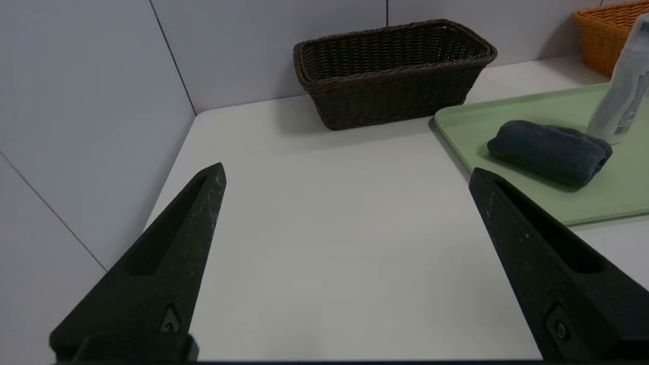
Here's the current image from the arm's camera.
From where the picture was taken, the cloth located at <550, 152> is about 381 mm away.
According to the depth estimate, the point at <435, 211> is 388 mm from the camera.
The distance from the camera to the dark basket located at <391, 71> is 464 mm.
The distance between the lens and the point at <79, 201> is 343 mm.
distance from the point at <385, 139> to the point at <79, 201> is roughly 404 mm
